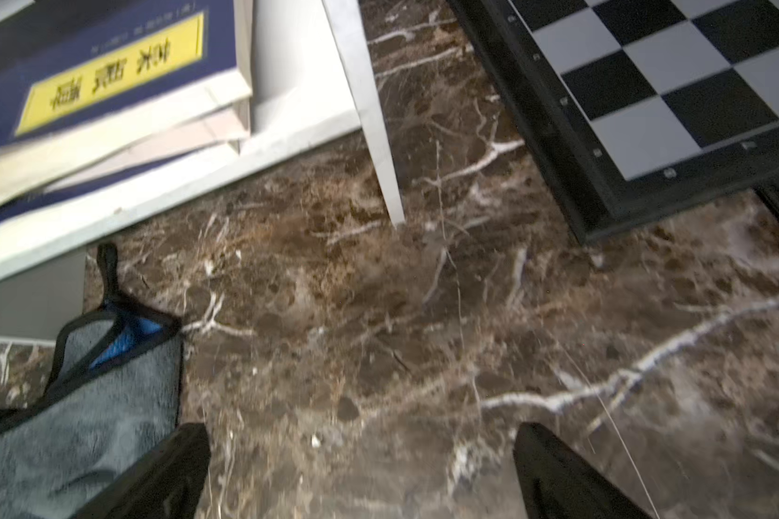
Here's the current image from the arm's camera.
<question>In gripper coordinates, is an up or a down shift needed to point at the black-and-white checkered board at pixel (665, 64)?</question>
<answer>It's up.</answer>
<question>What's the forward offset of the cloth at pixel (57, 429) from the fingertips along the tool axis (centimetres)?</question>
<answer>Approx. 9.7 centimetres.</answer>
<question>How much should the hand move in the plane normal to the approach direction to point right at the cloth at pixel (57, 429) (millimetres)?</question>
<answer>Shift 238 millimetres left and 134 millimetres down.</answer>
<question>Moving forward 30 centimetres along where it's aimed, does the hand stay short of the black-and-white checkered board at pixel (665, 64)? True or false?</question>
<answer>False.</answer>
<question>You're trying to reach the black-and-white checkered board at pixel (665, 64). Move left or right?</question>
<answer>Right for the black-and-white checkered board at pixel (665, 64).</answer>
